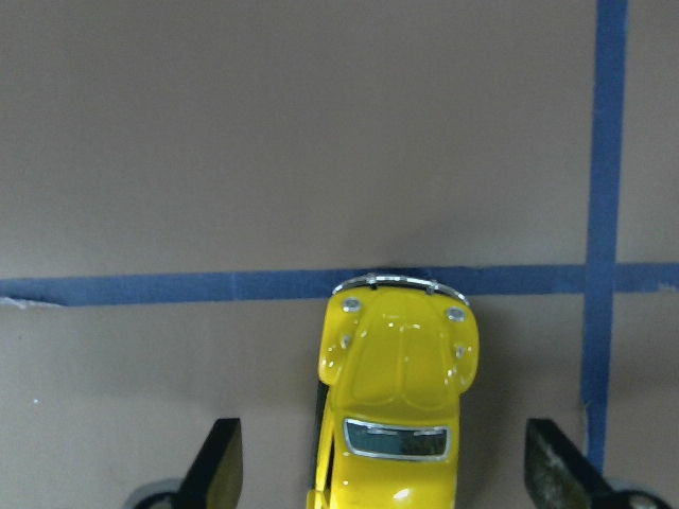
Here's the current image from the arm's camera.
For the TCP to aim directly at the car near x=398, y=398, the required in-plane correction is 0.1 inches to the right and 0.9 inches up.
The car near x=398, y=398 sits 5.2 inches from the camera.
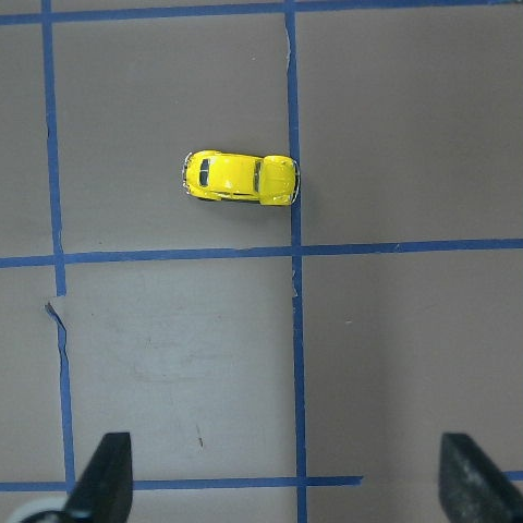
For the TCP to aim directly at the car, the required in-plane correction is 0.5 inches to the left and 4.0 inches up.
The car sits 18.3 inches from the camera.
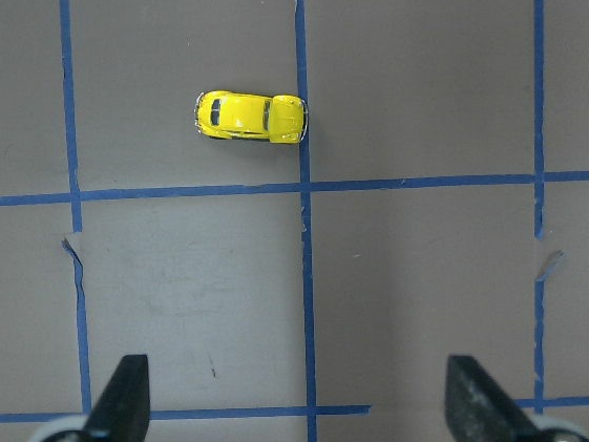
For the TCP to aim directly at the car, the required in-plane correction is 0.7 inches to the left and 3.8 inches up.
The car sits 18.2 inches from the camera.
